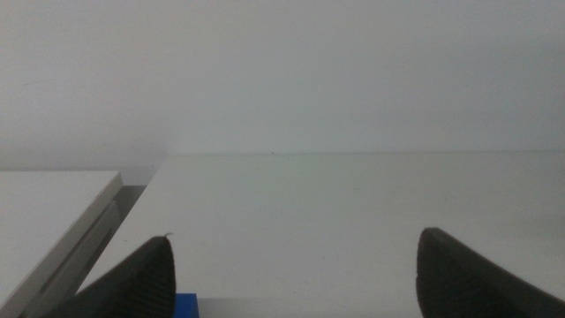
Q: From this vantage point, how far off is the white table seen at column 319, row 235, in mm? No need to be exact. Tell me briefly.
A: It's roughly 451 mm from the lens.
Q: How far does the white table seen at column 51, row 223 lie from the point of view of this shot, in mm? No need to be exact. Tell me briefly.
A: Roughly 480 mm from the viewpoint.
